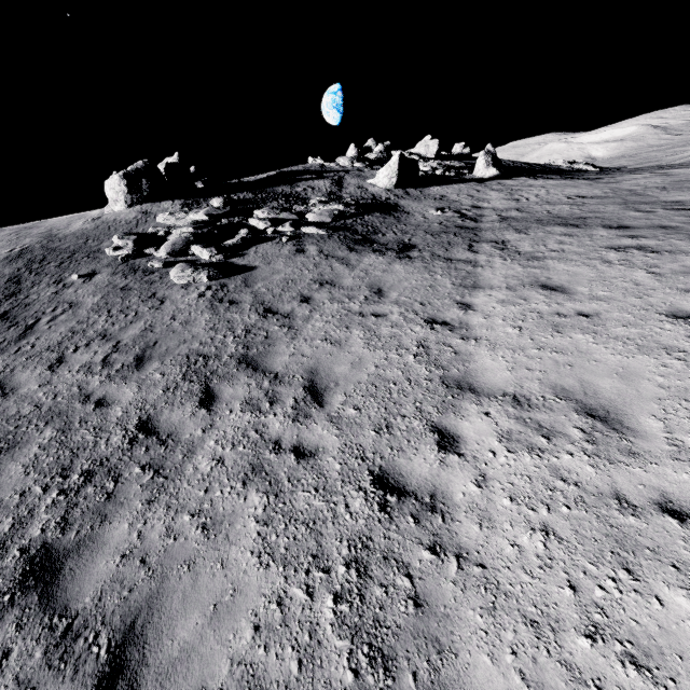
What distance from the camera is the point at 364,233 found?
14.4 meters

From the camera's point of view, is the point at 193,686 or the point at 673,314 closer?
the point at 193,686

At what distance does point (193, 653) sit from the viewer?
3.06 m

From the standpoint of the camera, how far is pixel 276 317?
866cm

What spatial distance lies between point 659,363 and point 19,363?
40.0 ft

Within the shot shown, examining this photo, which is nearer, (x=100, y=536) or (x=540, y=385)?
(x=100, y=536)

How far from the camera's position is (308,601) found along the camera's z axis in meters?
3.29

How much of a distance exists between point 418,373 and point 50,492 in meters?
5.74

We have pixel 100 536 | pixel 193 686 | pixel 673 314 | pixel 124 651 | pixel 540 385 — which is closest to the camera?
pixel 193 686

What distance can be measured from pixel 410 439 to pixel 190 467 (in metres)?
3.18

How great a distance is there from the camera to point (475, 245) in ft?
38.6

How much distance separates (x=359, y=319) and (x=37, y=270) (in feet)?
41.4

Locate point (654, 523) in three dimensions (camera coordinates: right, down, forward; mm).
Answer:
(2918, 1680, 3248)

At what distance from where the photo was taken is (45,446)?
18.2ft

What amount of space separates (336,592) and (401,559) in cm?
71

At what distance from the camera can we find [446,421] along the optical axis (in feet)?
16.4

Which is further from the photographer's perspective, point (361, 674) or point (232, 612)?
point (232, 612)

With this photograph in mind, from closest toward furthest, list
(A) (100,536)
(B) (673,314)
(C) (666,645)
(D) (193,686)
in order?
(C) (666,645) → (D) (193,686) → (A) (100,536) → (B) (673,314)

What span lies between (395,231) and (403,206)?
468 centimetres

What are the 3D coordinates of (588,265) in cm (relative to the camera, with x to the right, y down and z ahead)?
(598, -195, 848)

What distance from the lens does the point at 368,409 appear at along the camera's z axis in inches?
215

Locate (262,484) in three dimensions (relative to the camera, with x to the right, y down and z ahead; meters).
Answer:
(-1.08, 1.83, 4.53)

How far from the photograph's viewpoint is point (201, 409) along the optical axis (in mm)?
6016
